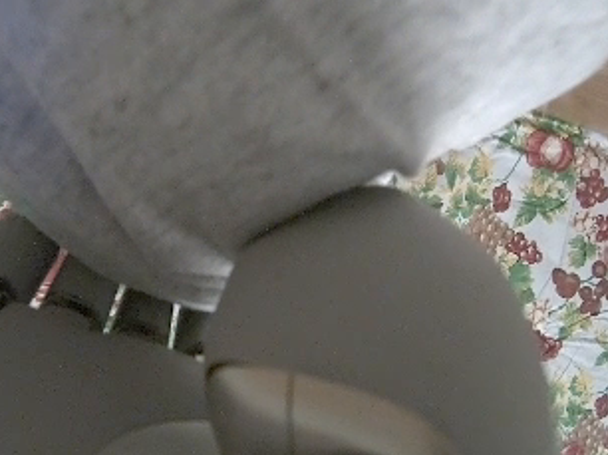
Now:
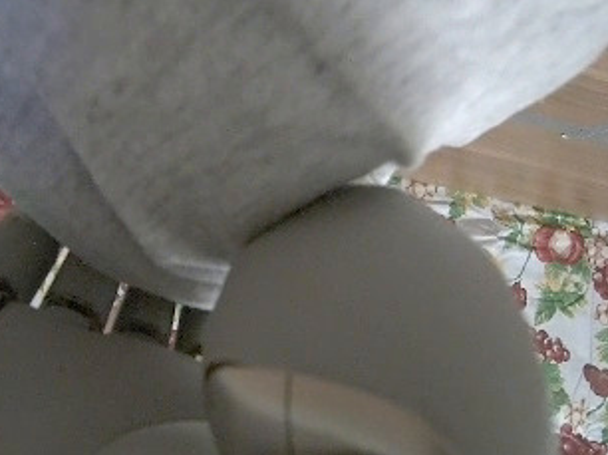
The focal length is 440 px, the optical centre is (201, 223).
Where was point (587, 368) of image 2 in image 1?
[556, 271]
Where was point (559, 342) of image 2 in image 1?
[534, 245]
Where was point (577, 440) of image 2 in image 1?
[535, 335]
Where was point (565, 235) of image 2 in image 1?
[557, 142]
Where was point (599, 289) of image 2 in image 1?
[580, 197]
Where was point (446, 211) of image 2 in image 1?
hidden
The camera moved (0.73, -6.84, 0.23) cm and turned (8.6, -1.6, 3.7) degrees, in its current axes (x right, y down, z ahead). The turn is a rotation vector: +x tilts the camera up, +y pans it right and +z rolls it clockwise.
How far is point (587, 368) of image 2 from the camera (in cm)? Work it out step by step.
Same point in image 1: (556, 271)
Lens distortion: small, but non-square pixels can throw off triangulation
Depth by eye ≈ 68.4 cm
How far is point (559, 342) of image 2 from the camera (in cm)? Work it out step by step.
Same point in image 1: (534, 245)
Lens distortion: small, but non-square pixels can throw off triangulation
Depth by eye ≈ 67.5 cm
